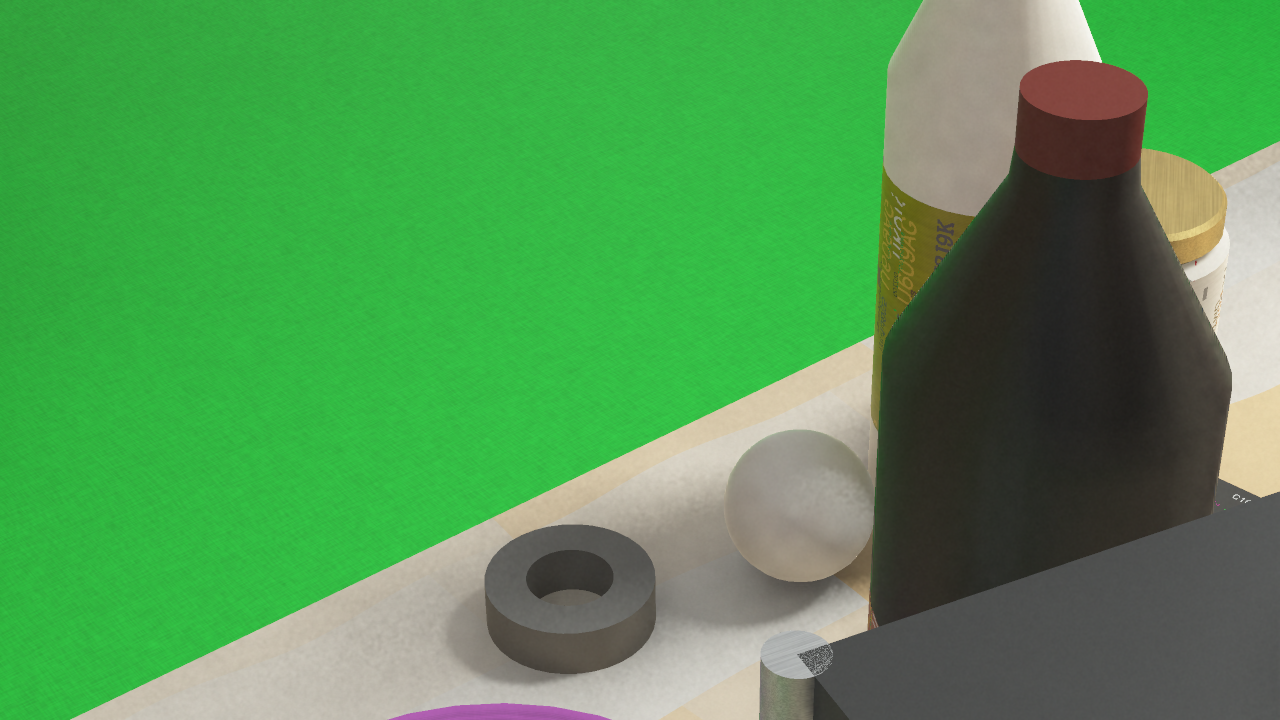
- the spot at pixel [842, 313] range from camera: 2.59m
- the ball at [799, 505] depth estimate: 0.87m
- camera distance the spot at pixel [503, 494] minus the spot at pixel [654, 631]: 1.45m
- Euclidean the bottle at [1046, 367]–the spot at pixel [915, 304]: 0.05m
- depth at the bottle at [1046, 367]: 0.58m
